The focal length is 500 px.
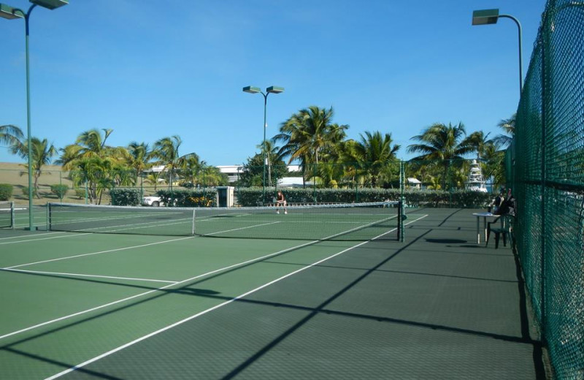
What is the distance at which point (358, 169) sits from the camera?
3534 centimetres

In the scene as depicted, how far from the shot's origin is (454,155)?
3906 centimetres

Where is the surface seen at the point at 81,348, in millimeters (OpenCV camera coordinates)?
(-2050, 1539, 4859)

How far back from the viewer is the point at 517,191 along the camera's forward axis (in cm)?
1049

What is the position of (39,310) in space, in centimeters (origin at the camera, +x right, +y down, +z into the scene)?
(-325, 154, 641)

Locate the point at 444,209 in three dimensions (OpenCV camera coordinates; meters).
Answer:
(8.99, 1.14, 29.33)

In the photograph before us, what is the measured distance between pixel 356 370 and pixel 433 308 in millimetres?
2321

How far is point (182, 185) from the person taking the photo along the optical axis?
51062mm

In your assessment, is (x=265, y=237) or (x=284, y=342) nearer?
(x=284, y=342)

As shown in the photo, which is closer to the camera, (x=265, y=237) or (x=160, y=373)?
(x=160, y=373)

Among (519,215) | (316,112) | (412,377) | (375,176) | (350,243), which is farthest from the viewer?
(316,112)

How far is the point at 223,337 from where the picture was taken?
5145 millimetres

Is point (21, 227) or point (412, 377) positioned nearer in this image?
point (412, 377)

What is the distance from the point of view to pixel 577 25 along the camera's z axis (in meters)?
2.84

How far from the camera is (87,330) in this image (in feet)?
17.9

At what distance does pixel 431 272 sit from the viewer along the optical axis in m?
8.80

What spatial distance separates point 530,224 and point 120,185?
125ft

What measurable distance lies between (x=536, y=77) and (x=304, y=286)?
14.0ft

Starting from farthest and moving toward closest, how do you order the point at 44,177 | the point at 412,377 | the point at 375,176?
1. the point at 44,177
2. the point at 375,176
3. the point at 412,377

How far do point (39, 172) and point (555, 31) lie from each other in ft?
154

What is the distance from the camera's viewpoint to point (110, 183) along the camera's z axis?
38.8m

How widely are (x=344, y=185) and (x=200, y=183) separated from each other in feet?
74.4

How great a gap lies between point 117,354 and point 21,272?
5525mm
